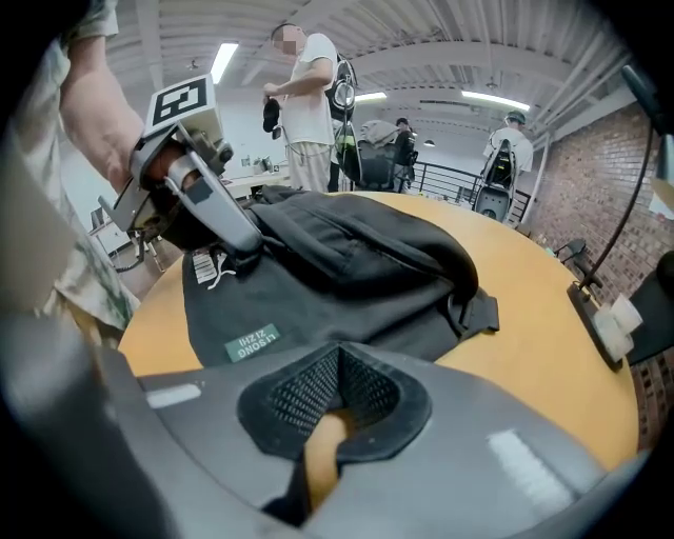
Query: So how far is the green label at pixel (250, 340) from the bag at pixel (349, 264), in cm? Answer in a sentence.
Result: I'd say 8.5 centimeters.
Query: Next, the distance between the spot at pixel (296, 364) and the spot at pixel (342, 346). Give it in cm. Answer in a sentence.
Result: My estimate is 3.6 centimeters.
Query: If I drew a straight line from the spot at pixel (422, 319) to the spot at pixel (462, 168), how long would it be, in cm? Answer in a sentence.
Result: It comes to 522.7 centimeters.
